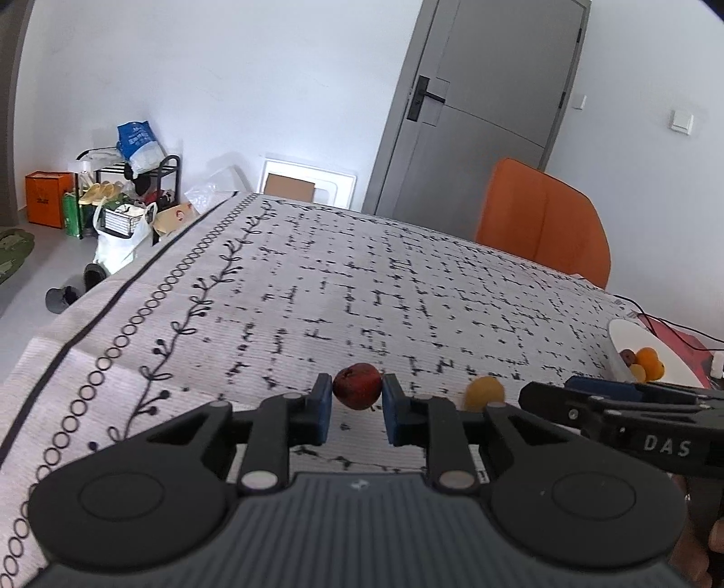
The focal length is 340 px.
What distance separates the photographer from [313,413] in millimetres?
99

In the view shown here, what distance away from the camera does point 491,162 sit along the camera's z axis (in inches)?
60.05

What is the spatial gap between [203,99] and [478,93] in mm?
1356

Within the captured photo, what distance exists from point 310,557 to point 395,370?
178 millimetres

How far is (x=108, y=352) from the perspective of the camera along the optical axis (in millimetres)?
156

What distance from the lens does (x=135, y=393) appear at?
0.14 meters

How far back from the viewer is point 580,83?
3.871 ft

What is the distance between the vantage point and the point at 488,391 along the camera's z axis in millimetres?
194

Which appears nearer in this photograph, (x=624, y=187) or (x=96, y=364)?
(x=96, y=364)

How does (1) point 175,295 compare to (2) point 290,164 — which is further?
(2) point 290,164

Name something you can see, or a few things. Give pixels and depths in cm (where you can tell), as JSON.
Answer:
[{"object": "yellow-orange fruit", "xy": [485, 392], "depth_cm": 19.4}, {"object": "orange chair", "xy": [544, 227], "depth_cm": 76.6}, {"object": "red mat", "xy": [688, 352]}, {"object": "small red fruit", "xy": [357, 386], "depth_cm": 13.7}]

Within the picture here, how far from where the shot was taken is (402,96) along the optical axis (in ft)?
4.45

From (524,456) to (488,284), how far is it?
33.4 centimetres

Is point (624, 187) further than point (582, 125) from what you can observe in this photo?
No

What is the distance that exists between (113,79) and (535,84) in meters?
2.27

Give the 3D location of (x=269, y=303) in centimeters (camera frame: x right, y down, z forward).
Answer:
(-6.5, 0.1, 24.0)

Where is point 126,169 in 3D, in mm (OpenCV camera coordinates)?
(-1171, -668, 1301)

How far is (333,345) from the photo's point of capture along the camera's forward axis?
216 millimetres
